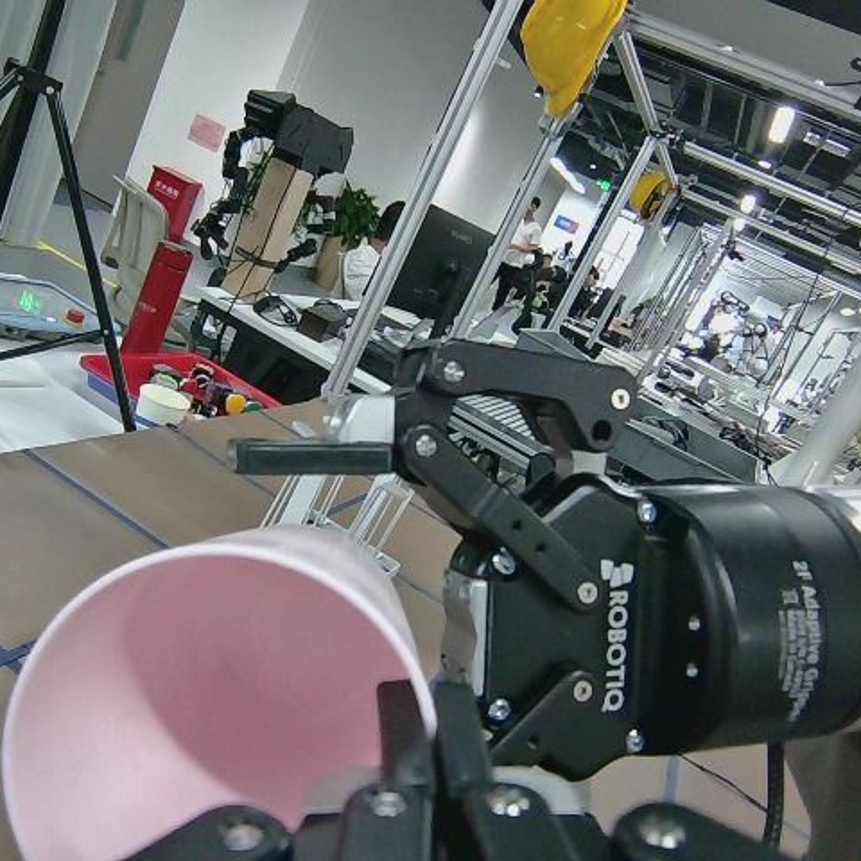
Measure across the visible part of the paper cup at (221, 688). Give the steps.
True size ≈ 7.6 cm
Edge pixels: (5, 732), (414, 650)
Size in the image = sqrt((414 - 5)^2 + (732 - 650)^2) = 417 px
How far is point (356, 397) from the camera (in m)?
0.207
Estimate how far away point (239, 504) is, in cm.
97.4
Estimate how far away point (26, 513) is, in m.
0.763
